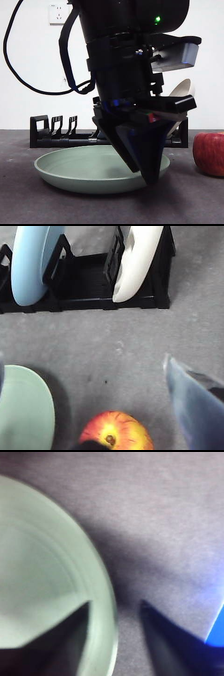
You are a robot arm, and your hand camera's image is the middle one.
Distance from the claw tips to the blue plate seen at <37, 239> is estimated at 29 cm.
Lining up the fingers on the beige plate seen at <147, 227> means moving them 6 cm to the right and 4 cm up.
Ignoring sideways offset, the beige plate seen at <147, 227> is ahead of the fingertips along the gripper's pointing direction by 20 cm.
